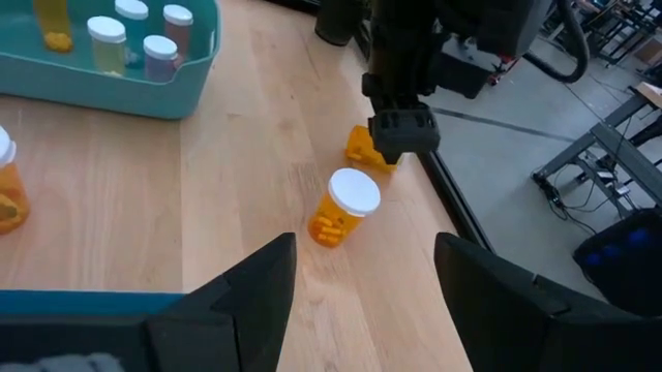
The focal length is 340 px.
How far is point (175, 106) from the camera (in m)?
0.305
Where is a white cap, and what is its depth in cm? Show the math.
Pixel: (353, 186)
Opposite edges: (332, 177), (377, 207)
Apparent size = sqrt((377 - 332)**2 + (207 - 177)**2) = 54 px
Actual size ~ 4.3 cm
Depth = focal length * actual size / apparent size = 340 * 4.3 / 54 = 27.1 cm
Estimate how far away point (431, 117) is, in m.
0.285
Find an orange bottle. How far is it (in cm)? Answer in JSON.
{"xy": [14, 206], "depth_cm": 20.7}
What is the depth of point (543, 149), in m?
2.877
